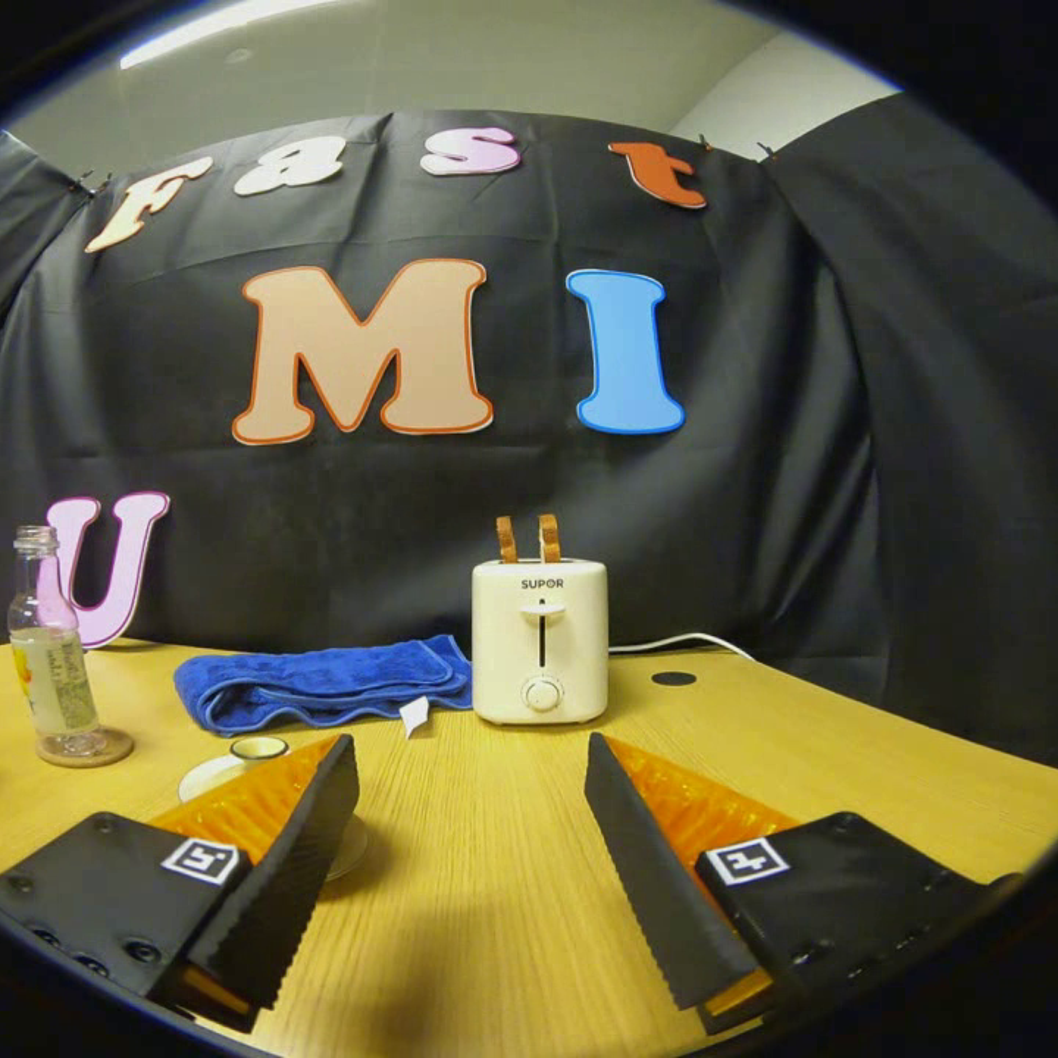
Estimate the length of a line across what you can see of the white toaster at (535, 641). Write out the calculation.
Real size ≈ 14.0 cm
Edges: (472, 641), (607, 641)
Size in the image = 607 - 472 = 135 px
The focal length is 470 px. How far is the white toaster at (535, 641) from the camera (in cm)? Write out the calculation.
Depth = focal length * real size / size in the image = 470 * 14.0 / 135 = 48.7 cm
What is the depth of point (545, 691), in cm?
44.5
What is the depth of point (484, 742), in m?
0.430
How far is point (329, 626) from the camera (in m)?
0.767
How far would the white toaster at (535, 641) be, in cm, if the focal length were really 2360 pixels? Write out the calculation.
Depth = focal length * real size / size in the image = 2360 * 14.0 / 135 = 244.7 cm
